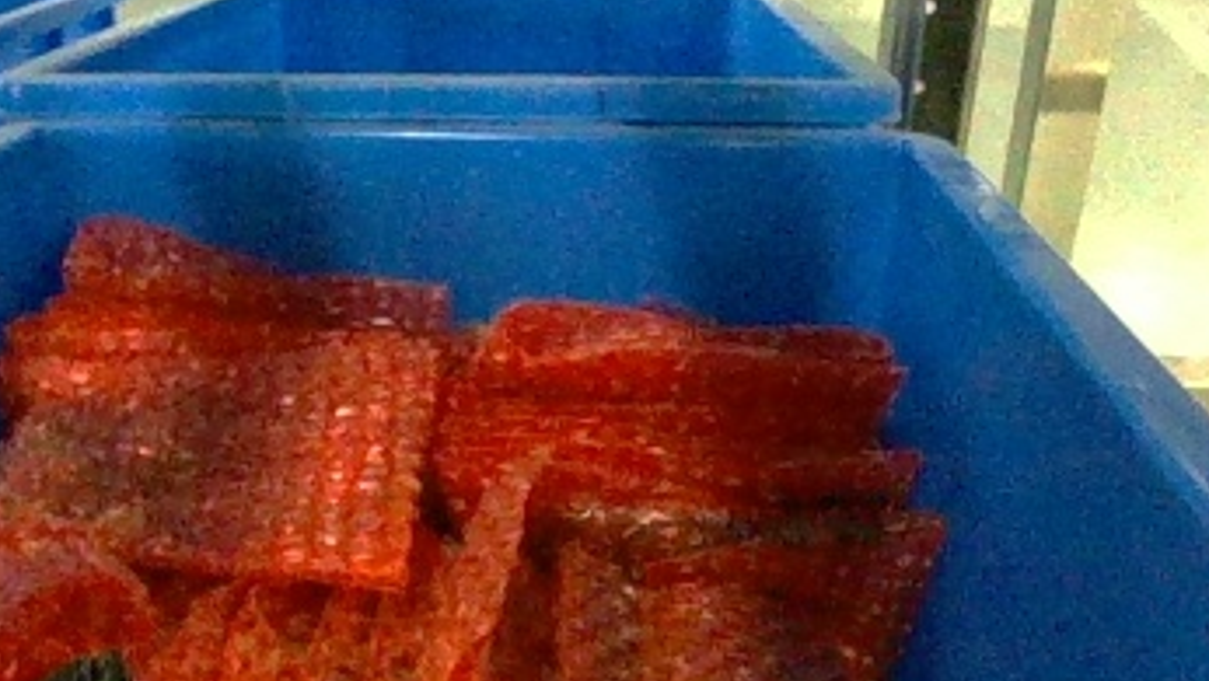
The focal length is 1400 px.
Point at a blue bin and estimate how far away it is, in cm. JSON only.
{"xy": [337, 36], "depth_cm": 96.2}
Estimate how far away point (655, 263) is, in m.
0.532
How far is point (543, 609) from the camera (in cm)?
39.2
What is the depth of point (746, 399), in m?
0.442
